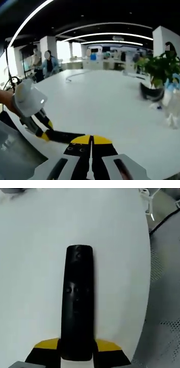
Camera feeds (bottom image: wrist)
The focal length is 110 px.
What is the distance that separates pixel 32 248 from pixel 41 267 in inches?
1.73

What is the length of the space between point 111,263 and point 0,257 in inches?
8.06

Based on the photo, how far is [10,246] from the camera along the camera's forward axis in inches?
6.38

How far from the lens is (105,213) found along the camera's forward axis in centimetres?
20.1

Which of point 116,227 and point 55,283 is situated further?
point 116,227

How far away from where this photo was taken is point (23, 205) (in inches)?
8.62

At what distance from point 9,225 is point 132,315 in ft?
1.028

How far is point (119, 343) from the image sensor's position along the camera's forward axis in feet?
0.381

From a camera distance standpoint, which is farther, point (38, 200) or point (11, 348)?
point (38, 200)

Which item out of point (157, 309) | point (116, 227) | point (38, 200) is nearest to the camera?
point (157, 309)

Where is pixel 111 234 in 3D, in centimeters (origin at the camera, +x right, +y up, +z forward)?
(3.9, 7.6, 17.7)

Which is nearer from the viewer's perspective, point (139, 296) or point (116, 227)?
point (139, 296)

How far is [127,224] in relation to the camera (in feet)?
0.631

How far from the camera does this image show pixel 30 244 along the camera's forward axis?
0.535ft

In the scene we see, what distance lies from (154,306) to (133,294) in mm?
47

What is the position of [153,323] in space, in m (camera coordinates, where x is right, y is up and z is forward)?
(0.100, -0.067, 0.135)

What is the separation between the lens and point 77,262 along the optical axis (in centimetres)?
12.6

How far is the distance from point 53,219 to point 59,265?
0.372 feet

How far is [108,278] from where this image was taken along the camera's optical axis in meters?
0.147

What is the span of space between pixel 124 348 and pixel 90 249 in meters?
0.136

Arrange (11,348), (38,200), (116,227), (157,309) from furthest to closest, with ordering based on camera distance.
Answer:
1. (38,200)
2. (116,227)
3. (157,309)
4. (11,348)

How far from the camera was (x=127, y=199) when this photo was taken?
24.2 cm

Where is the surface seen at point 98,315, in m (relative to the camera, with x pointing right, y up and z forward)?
(0.011, -0.046, 0.128)
